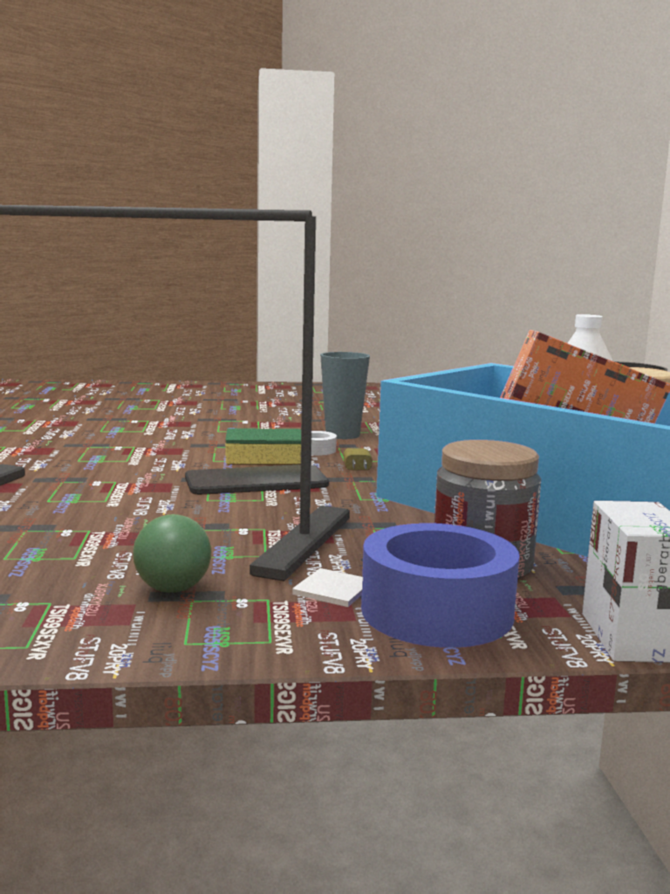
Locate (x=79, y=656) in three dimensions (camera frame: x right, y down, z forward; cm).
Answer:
(-15.9, 13.0, 53.1)

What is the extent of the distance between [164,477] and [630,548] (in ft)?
1.773

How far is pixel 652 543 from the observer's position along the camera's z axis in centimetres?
52.3

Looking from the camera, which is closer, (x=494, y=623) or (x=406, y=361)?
(x=494, y=623)

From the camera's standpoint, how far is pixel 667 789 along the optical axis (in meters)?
1.529

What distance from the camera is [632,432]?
67.8cm

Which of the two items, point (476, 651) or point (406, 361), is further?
point (406, 361)

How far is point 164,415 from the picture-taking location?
4.064 feet

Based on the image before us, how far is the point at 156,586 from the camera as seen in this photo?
0.610m

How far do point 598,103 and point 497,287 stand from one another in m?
0.824

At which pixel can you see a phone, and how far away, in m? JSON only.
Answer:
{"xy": [250, 479], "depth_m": 0.894}

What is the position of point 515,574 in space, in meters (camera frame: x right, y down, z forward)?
(0.121, 0.086, 0.574)

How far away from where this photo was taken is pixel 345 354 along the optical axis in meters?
1.145

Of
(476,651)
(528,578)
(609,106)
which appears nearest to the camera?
(476,651)

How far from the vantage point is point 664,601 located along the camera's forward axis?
0.532 m

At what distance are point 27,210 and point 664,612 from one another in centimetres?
60.1

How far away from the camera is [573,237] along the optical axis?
11.430ft

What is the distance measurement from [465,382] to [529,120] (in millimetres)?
2959

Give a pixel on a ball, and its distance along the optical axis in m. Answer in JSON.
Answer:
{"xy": [172, 553], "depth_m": 0.599}
